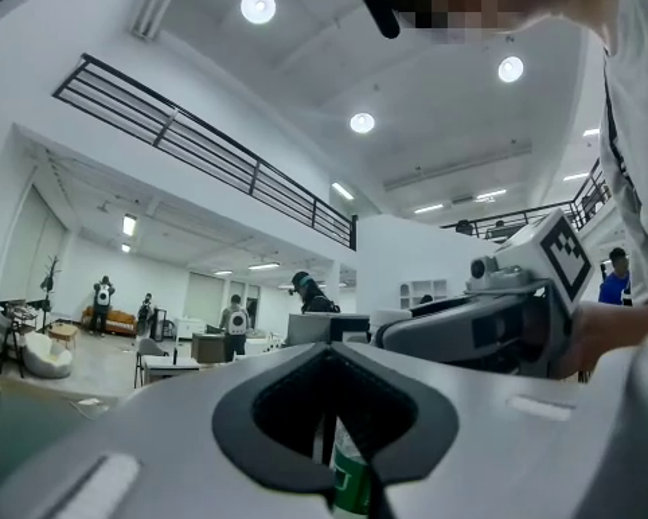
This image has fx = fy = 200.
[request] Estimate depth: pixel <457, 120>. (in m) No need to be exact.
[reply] roughly 4.0 metres
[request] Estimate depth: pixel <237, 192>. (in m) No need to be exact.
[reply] roughly 2.8 metres
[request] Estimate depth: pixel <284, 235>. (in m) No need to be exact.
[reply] roughly 3.5 metres
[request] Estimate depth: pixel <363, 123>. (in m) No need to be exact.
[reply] roughly 3.8 metres
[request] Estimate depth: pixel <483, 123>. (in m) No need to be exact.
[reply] roughly 3.8 metres
